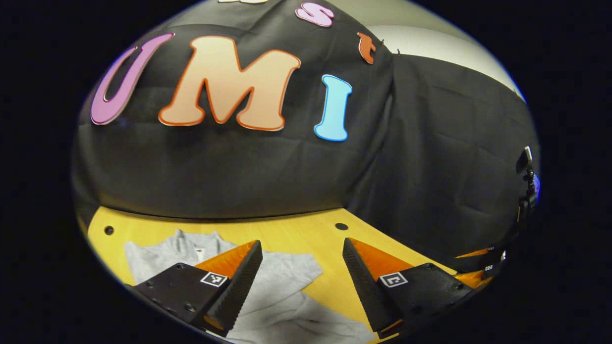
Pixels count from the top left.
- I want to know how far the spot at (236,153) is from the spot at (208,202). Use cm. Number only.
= 17.7
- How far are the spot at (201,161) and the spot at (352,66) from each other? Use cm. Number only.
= 68.9
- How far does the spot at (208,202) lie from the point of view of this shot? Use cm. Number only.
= 37.7
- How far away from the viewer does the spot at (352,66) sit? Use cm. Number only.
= 51.5
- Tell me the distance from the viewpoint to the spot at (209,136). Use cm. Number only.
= 33.2
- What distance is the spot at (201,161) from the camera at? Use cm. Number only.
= 33.8
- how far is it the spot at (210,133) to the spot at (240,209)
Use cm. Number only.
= 26.4
